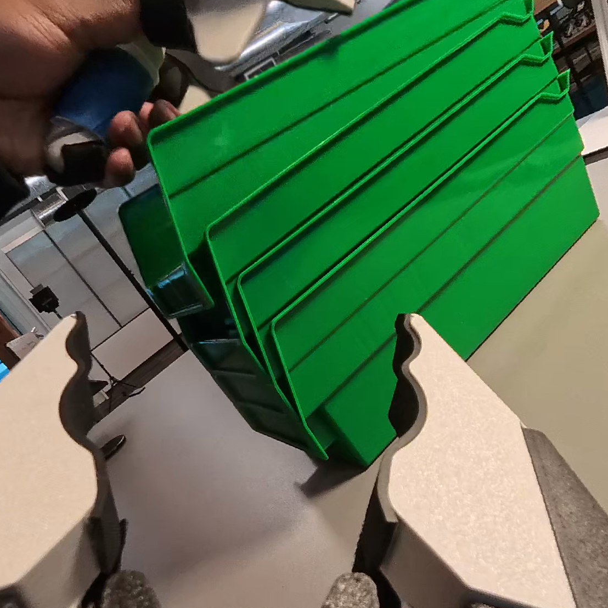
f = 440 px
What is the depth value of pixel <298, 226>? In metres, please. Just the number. 0.219
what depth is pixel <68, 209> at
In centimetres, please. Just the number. 332.7
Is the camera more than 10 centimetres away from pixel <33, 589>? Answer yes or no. No
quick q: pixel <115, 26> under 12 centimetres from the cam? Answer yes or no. No
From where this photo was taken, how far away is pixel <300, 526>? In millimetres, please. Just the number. 228
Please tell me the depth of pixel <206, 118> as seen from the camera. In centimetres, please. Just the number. 19.7
